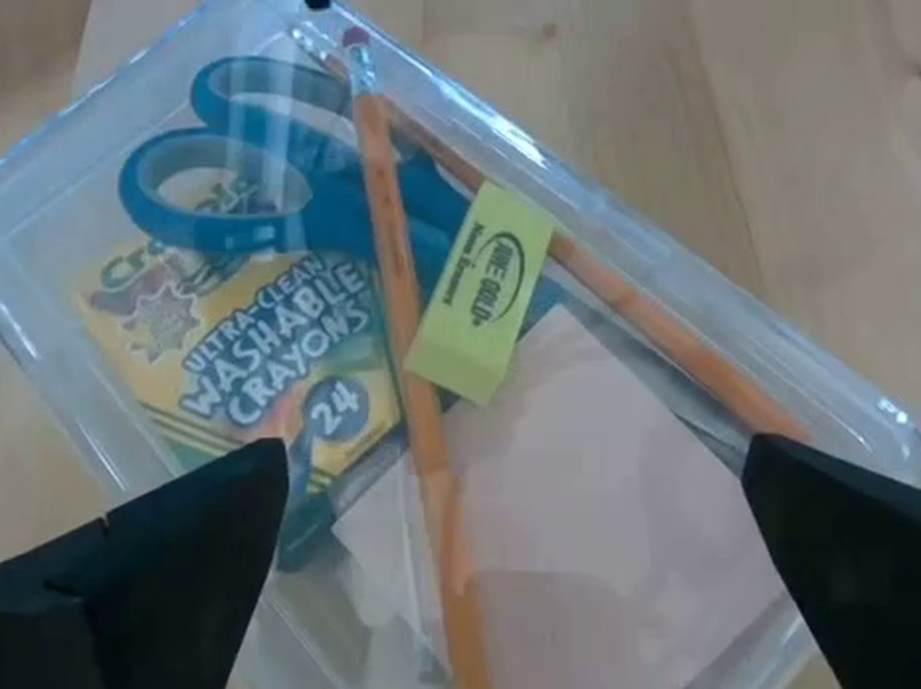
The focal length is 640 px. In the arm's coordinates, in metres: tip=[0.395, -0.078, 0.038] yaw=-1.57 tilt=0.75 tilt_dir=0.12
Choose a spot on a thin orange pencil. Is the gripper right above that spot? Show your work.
Thin orange pencil: at (422, 416)
Where the gripper would land: (519, 518)
Error right in the picture ≈ -0.022 m
Error up in the picture ≈ 0.023 m
Picture right, in the arm's axes = (cos(yaw), sin(yaw)) = (cos(-1.57), sin(-1.57)) = (0.001, -1.000)
Picture up, in the arm's axes = (-sin(yaw), cos(yaw)) = (1.000, 0.001)
Move = error right * picture right + error up * picture up = -0.022 * (0.001, -1.000) + 0.023 * (1.000, 0.001) = (0.023, 0.022) m
Target = tip + move = (0.395, -0.078) + (0.023, 0.022) = (0.418, -0.056) m
Distance to move = sqrt(0.023^2 + 0.022^2) = 0.032 m
Lined up (within 0.02 m)? 0.032 >= 0.02, so no
